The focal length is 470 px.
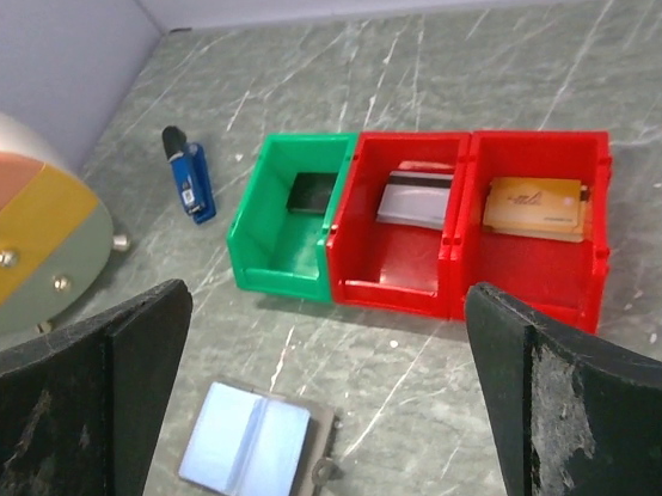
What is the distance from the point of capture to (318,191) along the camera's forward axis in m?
0.579

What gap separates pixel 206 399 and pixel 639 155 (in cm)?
51.9

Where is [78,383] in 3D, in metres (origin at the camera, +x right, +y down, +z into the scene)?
(-0.048, 0.026, 0.091)

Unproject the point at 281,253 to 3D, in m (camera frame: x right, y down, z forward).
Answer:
(-0.060, 0.007, 0.573)

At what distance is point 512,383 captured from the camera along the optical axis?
108 millimetres

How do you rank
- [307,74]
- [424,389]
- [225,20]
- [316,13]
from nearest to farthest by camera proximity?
[424,389]
[307,74]
[316,13]
[225,20]

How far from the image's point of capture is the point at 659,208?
1.425 feet

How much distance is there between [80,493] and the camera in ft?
0.299

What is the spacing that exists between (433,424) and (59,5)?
850mm

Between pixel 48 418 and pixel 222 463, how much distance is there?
433 mm

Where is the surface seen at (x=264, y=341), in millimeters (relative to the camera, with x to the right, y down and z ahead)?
(-74, 104, 530)

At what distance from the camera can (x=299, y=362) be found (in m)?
0.504

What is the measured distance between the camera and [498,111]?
1.802 feet

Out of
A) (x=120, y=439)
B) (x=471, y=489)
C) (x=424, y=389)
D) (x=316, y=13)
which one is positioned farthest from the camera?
(x=316, y=13)

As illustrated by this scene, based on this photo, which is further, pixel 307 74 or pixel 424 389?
pixel 307 74

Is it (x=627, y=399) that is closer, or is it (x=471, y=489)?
(x=627, y=399)

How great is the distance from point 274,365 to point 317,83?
16.26 inches

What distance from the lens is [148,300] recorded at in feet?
0.434

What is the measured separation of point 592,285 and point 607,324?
0.242ft

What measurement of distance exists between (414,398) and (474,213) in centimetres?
18.4

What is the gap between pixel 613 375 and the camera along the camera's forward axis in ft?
0.226

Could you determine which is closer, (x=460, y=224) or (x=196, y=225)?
(x=460, y=224)

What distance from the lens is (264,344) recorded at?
1.732ft
